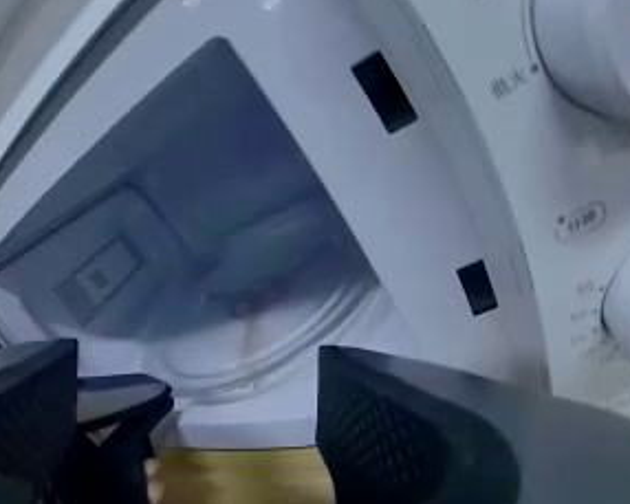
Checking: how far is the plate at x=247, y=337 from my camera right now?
About 282 mm from the camera.
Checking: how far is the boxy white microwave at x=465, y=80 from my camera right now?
About 63 mm from the camera.
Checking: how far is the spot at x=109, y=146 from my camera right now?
About 114 mm from the camera.
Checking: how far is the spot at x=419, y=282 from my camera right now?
About 127 mm from the camera.
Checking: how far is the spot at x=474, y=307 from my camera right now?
About 131 mm from the camera.
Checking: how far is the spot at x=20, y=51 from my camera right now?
About 484 mm from the camera.
